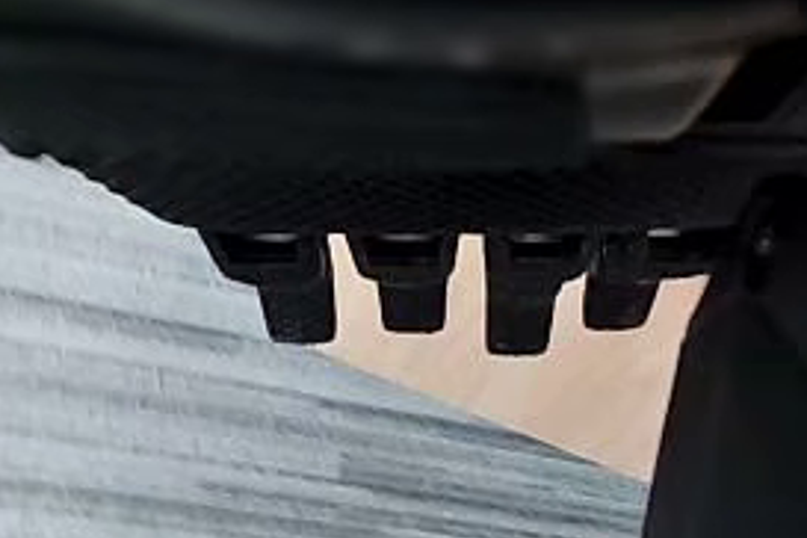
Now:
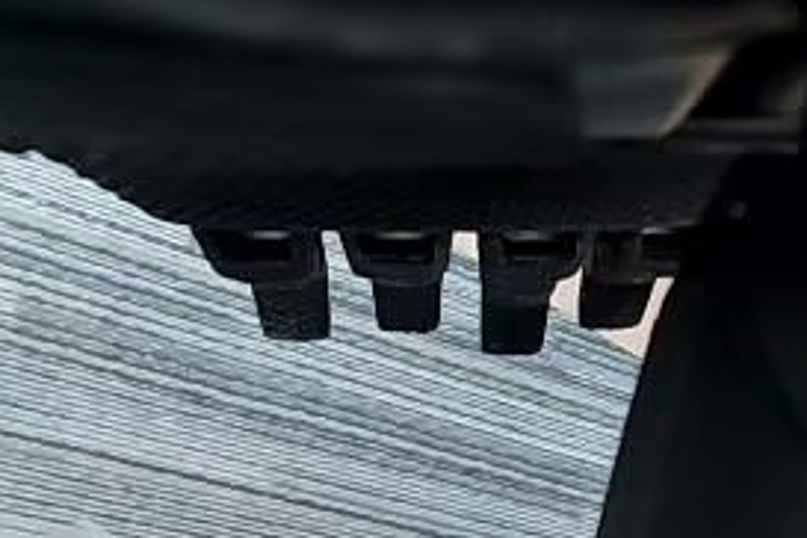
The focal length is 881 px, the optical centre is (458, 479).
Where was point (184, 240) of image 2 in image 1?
[337, 475]
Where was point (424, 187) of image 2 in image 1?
on the gripper
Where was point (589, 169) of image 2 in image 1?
on the gripper
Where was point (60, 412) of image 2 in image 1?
out of view
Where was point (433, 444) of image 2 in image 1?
out of view
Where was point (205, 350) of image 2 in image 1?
out of view
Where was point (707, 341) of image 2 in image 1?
on the gripper
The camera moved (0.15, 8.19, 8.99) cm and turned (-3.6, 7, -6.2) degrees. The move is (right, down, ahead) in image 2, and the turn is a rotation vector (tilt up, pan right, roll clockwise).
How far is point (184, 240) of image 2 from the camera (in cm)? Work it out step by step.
Match in image 1: (337, 475)
Lens distortion: small
Corrected for the turn = (337, 475) rotated by (3.6, -7, 6.2) degrees = (229, 399)
Parallax in y = 399 - 240 = 159 px
Pixels from centre = 399 - 479 = -80 px
Depth = (focal length * move down - pixels from centre * move ahead) / parallax = (881 * 8.19 - (-80) * 8.99) / 159 = (7215.39 - (-719.2)) / 159 = 7934.59 / 159 = 49.9 cm
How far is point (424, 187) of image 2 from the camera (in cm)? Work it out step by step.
Match in image 1: it moves with the camera, so can't triangulate
Depth by eye: about 6.5 cm
